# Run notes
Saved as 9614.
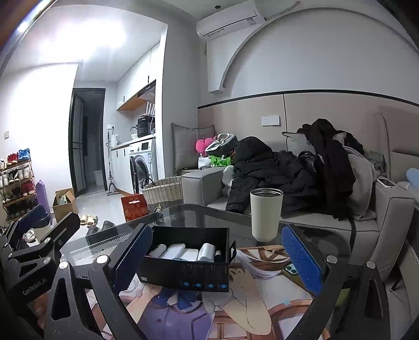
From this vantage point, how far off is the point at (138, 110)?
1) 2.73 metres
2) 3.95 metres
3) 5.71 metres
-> 1
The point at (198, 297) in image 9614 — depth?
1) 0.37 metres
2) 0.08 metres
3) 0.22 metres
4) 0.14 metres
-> 3
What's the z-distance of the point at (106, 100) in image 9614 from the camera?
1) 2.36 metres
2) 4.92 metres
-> 1
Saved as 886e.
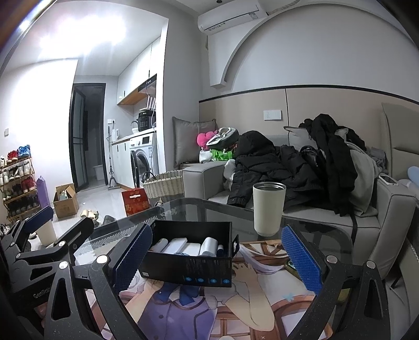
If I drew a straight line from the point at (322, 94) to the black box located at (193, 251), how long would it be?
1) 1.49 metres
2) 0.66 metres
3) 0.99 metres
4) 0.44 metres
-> 1
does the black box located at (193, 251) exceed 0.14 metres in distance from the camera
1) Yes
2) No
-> 1
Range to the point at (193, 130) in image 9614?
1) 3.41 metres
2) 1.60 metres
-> 2
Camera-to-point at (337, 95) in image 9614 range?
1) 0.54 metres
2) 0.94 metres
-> 2
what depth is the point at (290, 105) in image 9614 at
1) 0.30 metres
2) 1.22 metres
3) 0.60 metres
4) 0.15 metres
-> 2
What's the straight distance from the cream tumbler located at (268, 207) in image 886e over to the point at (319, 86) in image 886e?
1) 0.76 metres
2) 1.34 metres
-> 2
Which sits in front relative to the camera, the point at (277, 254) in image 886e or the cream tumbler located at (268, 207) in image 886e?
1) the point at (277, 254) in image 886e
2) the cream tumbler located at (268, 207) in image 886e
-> 1
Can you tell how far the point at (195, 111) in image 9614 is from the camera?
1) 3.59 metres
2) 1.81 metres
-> 2
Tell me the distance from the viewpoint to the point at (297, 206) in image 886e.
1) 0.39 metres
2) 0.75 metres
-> 2
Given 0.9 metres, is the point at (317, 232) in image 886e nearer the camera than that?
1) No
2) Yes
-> 2
